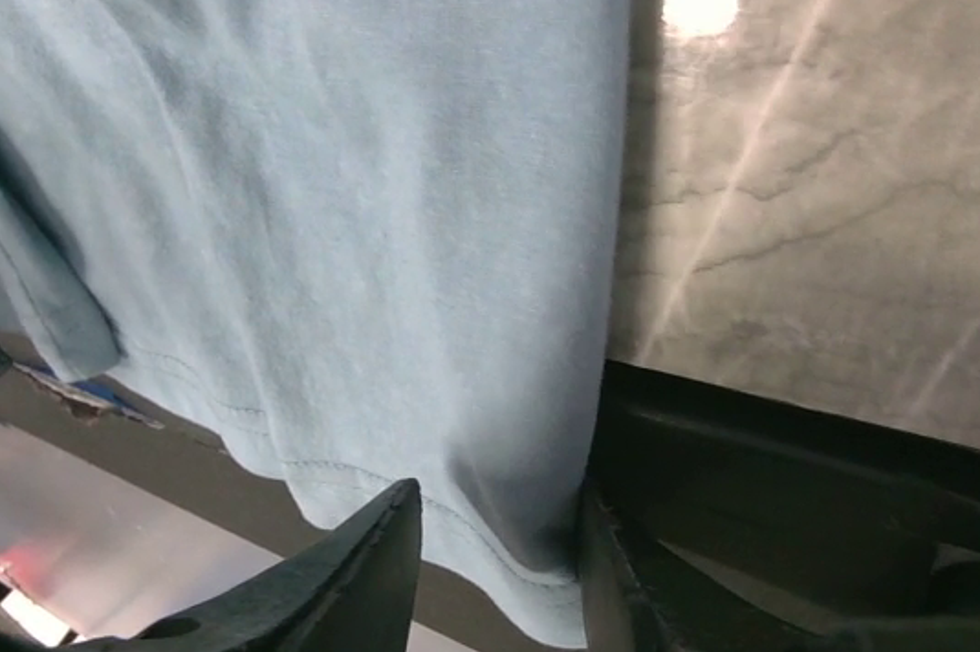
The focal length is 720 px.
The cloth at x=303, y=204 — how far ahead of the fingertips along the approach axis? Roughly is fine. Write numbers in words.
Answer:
Three centimetres.
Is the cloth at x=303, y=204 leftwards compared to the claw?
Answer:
Yep.
